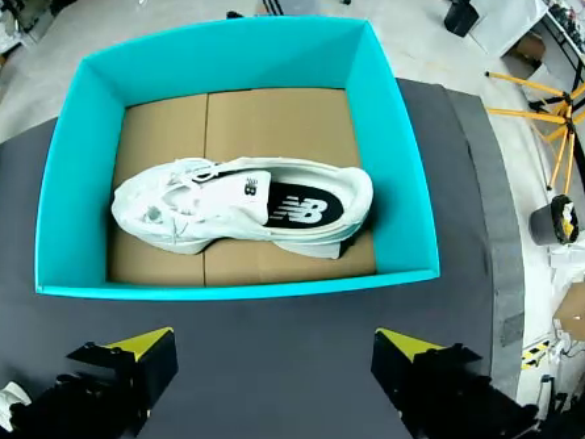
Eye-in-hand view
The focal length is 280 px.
Input: how far is point x=157, y=70 from point x=441, y=317 in real life
A rough figure will do.
Output: 0.52 m
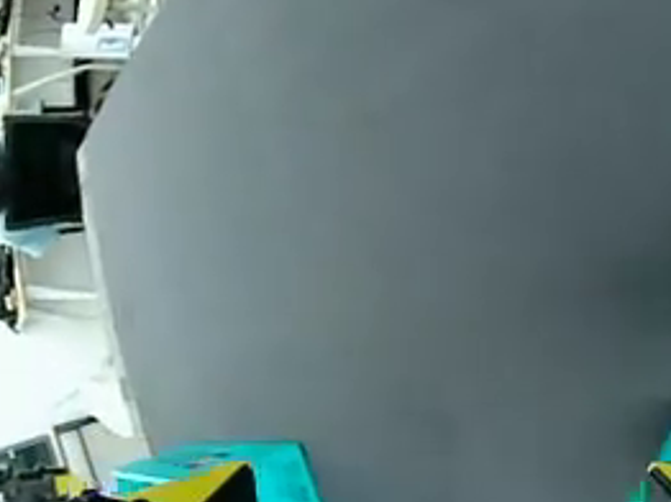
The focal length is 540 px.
Input: how far is point x=75, y=75 from point x=149, y=116 in real life
A rough figure will do.
Output: 2.90 m
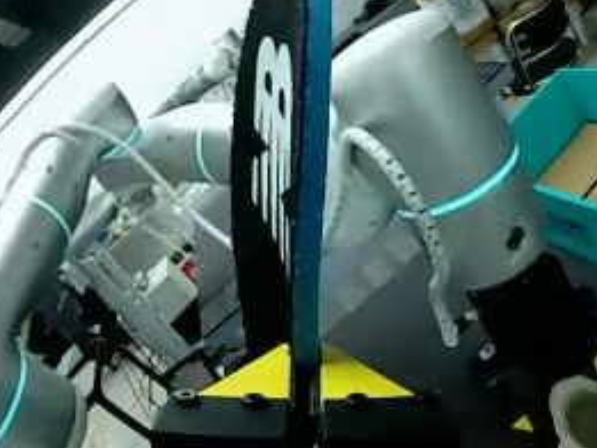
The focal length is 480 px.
Input: how far is point x=49, y=72 from point x=438, y=1 in real life
A rough figure will do.
Output: 3.70 m
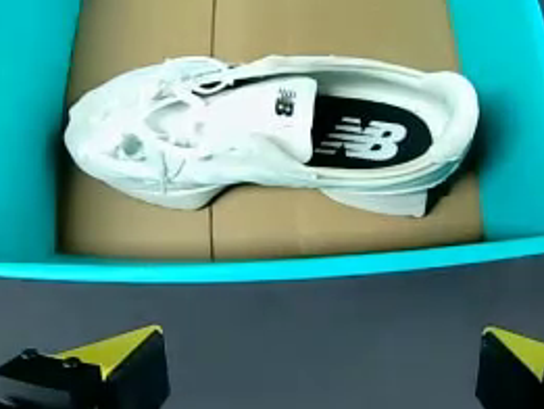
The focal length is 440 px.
Input: how far is point x=399, y=280 from point x=180, y=286 in real life
A rough figure will do.
Output: 0.17 m
